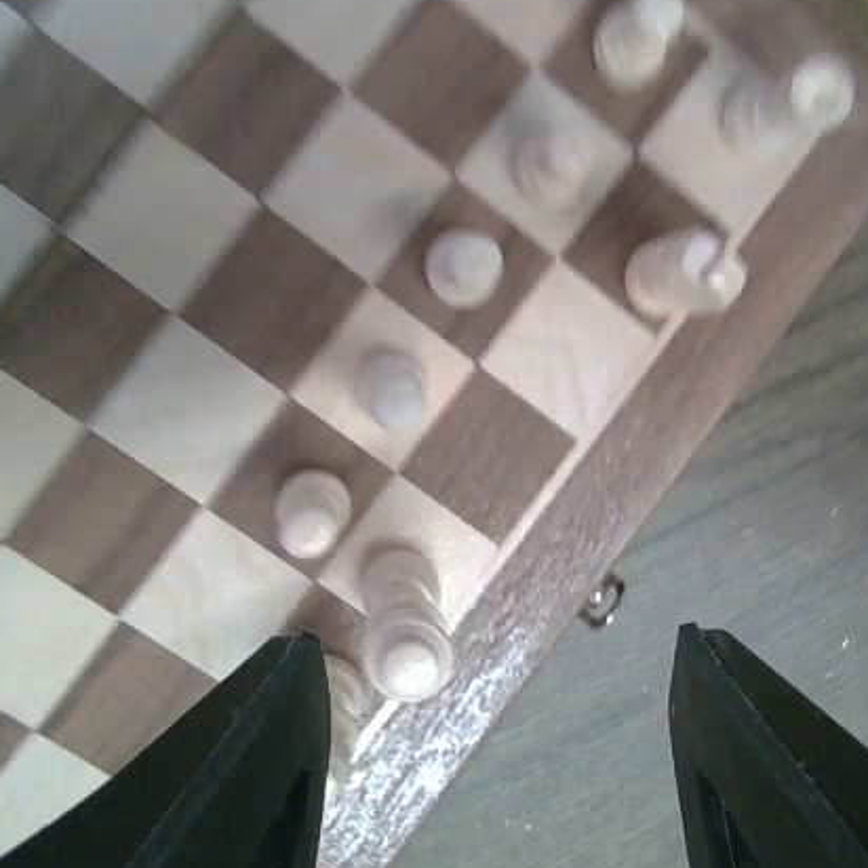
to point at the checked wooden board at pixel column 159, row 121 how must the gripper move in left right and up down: 73 millimeters left, then 48 millimeters up.
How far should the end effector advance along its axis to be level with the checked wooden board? Approximately 109 millimeters.
